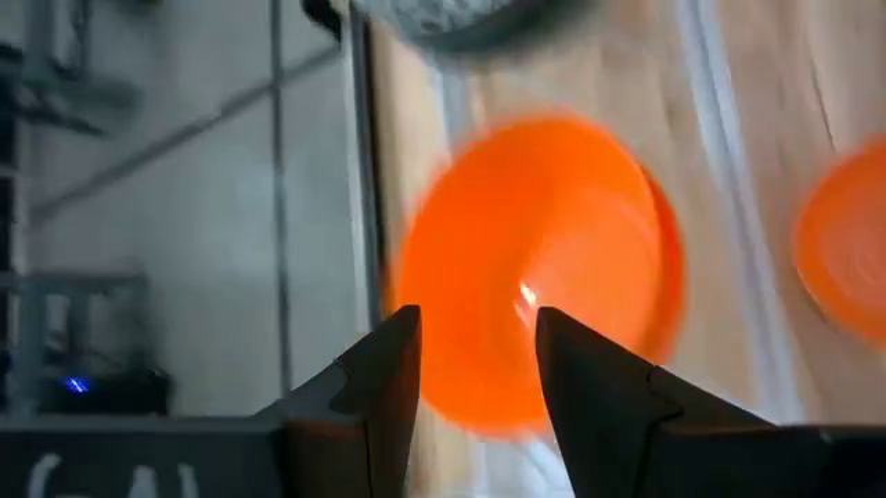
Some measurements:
lateral gap from the jaws to the top orange bowl at pixel [841, 226]: Right by 22.8 cm.
remaining stroke from the fingertips to the top orange bowl at pixel [841, 226]: 16.3 cm.
